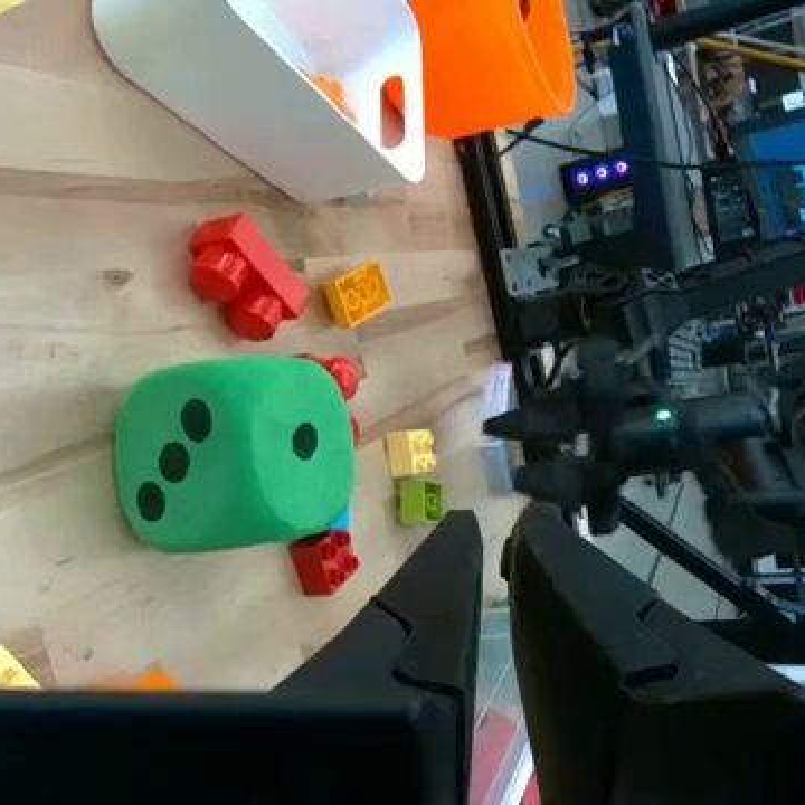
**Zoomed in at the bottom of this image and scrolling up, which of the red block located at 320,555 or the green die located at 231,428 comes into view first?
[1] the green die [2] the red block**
[2]

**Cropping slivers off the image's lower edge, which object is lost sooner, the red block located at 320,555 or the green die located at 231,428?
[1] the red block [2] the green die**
[1]

